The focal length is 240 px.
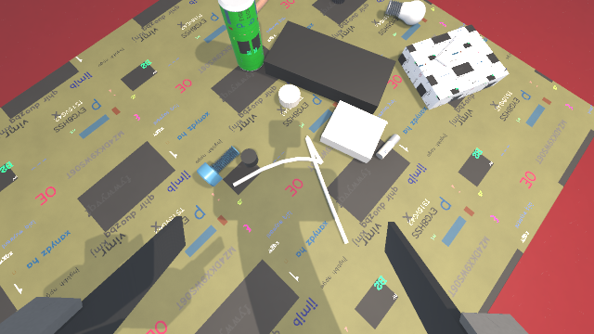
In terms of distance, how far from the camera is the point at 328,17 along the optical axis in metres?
0.50

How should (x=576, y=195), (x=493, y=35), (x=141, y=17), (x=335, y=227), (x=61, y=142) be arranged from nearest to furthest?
1. (x=335, y=227)
2. (x=61, y=142)
3. (x=141, y=17)
4. (x=576, y=195)
5. (x=493, y=35)

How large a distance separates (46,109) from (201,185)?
0.32m

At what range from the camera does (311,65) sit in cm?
42.5

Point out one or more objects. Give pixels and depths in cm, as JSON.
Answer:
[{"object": "can", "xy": [243, 32], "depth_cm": 37.2}, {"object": "bolt", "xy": [213, 171], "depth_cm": 36.7}, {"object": "cap", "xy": [249, 158], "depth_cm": 38.9}, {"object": "battery", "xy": [388, 146], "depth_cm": 40.8}, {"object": "box", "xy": [354, 132], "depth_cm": 40.1}]

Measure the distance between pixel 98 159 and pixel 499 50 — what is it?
78.9 cm

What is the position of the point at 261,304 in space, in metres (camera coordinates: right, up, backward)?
(-0.052, -0.201, -0.348)

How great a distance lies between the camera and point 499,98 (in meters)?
0.46

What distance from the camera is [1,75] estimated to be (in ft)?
4.56

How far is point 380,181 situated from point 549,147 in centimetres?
32.1

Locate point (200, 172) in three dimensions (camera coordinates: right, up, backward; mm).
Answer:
(-147, -8, -364)

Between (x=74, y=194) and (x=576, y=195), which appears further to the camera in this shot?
(x=576, y=195)

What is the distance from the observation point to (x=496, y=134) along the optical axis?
17.08 inches

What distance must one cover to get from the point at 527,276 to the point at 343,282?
52.62 inches

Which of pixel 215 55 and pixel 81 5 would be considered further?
pixel 81 5

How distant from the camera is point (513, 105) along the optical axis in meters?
0.45

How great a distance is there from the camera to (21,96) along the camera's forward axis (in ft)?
1.43

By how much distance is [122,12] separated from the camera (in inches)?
60.53
